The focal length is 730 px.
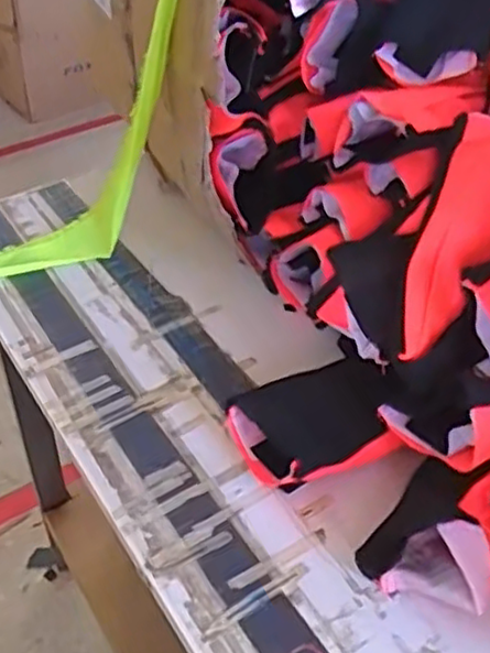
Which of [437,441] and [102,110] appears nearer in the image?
[437,441]

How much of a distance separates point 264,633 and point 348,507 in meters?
0.115

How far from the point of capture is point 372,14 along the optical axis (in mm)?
649

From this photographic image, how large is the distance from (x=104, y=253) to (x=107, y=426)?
0.233m

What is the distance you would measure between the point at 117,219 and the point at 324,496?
0.371m

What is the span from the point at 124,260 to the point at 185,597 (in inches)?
15.32

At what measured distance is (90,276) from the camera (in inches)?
31.03

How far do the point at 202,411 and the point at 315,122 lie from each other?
0.297m

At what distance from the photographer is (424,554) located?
54.2cm

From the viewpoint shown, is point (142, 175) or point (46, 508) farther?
point (46, 508)

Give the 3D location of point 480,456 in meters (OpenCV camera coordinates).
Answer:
(0.163, 0.089, 0.531)

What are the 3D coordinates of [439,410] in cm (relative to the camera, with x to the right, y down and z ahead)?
(13.8, 5.9, 53.8)

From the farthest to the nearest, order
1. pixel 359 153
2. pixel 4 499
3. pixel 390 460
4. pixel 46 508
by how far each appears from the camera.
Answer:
pixel 4 499
pixel 46 508
pixel 359 153
pixel 390 460

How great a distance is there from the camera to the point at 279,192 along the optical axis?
28.51 inches

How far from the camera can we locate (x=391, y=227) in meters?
0.629

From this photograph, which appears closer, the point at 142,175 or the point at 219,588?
the point at 219,588

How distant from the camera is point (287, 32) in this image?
74.9cm

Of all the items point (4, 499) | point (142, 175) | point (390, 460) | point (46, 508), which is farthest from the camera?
point (4, 499)

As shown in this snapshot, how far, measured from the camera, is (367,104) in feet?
2.048

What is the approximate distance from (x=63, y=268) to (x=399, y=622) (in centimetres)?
48.6

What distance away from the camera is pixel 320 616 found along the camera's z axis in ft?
1.714

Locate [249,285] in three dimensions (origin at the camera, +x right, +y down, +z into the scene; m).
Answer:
(0.004, -0.042, 0.752)

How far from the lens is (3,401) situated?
5.244 ft
